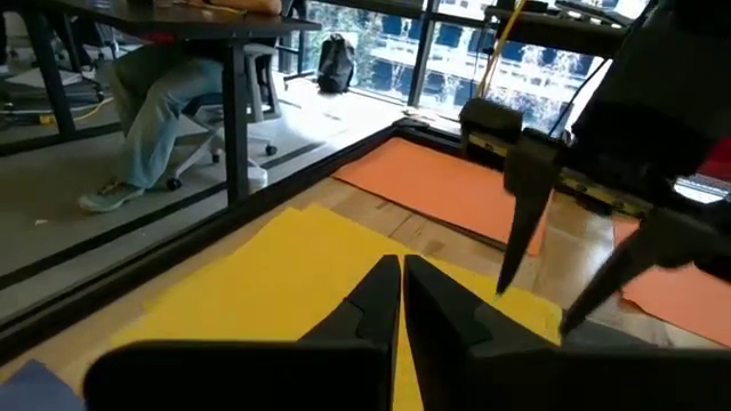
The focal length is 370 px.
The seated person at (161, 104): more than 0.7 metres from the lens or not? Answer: Yes
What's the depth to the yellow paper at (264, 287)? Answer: 0.3 metres
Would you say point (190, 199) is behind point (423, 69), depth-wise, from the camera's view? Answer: No
